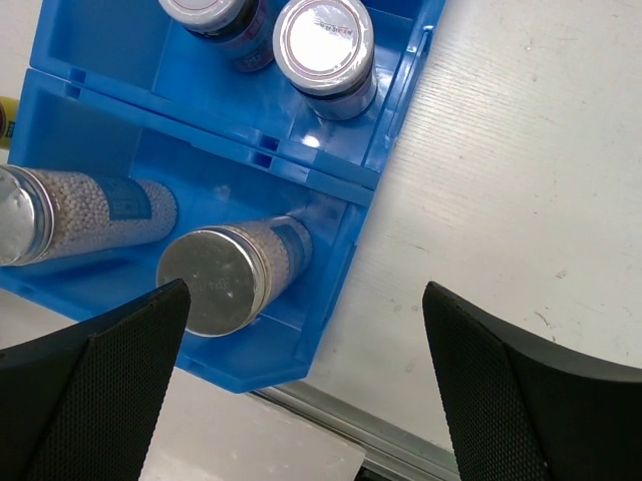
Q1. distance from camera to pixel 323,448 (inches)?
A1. Its depth is about 14.2 in.

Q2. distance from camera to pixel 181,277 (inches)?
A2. Its depth is about 8.0 in.

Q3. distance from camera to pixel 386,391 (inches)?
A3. Its depth is about 13.8 in.

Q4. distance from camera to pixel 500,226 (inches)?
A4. Its depth is about 12.5 in.

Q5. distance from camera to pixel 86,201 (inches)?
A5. Its depth is about 10.0 in.

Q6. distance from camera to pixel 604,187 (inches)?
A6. Its depth is about 11.9 in.

